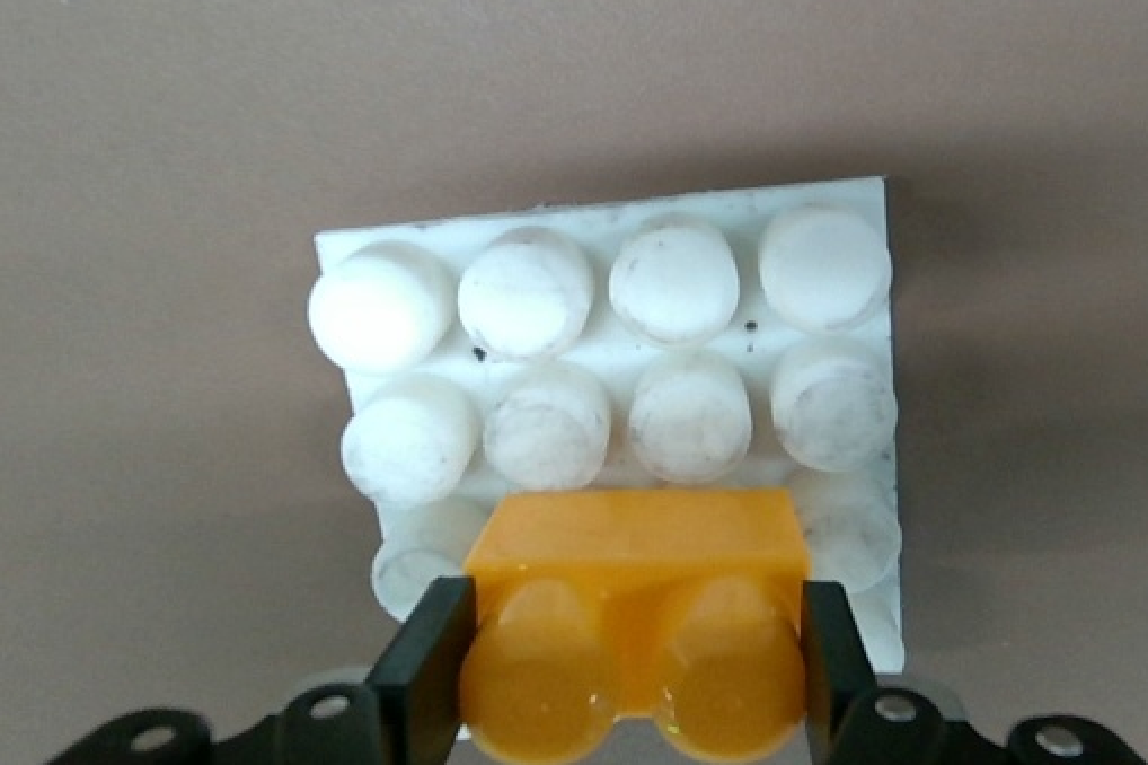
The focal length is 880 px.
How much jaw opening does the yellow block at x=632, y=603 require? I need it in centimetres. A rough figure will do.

Around 5 centimeters.

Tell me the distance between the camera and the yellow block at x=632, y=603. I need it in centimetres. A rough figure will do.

Around 15 centimeters.

